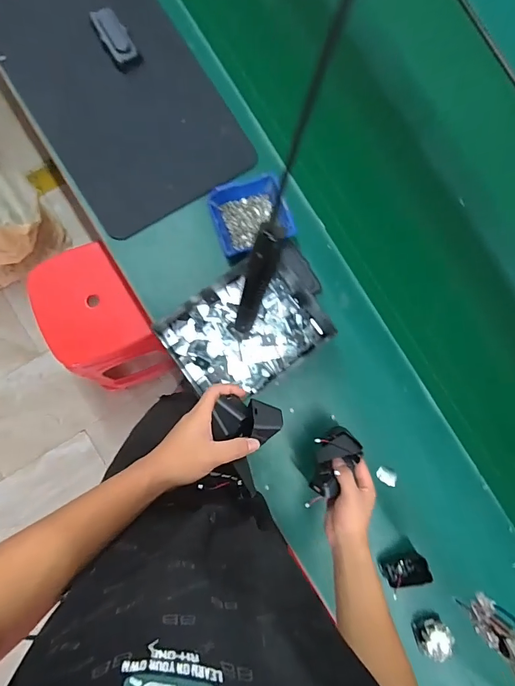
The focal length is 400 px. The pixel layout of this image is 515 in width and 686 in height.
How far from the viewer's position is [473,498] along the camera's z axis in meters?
0.70

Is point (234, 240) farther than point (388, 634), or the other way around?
point (234, 240)

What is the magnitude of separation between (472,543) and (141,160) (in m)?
0.89

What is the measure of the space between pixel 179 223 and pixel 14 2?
18.59 inches

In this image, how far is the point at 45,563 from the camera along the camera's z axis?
330 millimetres

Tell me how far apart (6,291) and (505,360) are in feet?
4.84

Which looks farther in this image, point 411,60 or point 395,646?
point 411,60

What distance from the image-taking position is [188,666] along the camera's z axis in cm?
20.0

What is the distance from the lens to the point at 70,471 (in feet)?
4.43

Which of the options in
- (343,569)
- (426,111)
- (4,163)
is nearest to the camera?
(343,569)

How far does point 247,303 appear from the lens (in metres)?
0.58

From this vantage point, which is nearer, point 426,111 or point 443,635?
point 443,635

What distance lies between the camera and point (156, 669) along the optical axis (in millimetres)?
193

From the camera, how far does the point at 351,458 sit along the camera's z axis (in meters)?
0.58

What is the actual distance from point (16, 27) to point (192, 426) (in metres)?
0.76

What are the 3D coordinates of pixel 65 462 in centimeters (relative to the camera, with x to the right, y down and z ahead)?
(-66.0, 41.1, 135.9)

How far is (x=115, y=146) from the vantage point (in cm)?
69.7

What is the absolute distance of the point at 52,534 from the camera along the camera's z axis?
1.134 ft

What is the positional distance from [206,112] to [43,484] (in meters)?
1.28

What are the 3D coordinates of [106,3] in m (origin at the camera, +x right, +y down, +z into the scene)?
(-0.266, -0.598, 0.696)

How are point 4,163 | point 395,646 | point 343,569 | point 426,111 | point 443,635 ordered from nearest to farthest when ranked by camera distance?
point 395,646
point 343,569
point 443,635
point 426,111
point 4,163

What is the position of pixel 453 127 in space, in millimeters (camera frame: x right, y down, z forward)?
(393, -432, 791)

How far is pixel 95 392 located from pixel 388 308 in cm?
105.4
